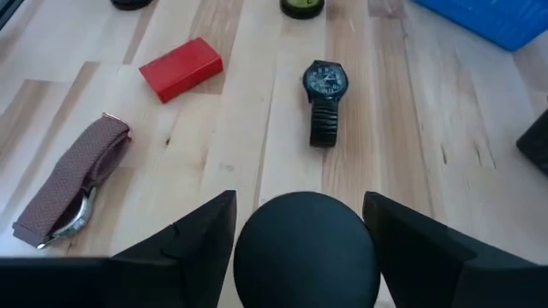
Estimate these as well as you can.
Q1. In image coordinates where x increases rightward, what sign, positive or negative, does the horizontal displacement from the brown-strapped watch located at x=74, y=179 to the red block located at x=181, y=68 have?
A1. positive

Q2. If a horizontal line swept up the image from its bottom edge, which would it touch first, the brown-strapped watch located at x=74, y=179 or the red block located at x=181, y=68?
A2. the brown-strapped watch

Q3. In a horizontally flipped copy of this image, which side of the brown-strapped watch located at x=74, y=179 would the red block located at x=181, y=68 be on, right or left?
A3. left

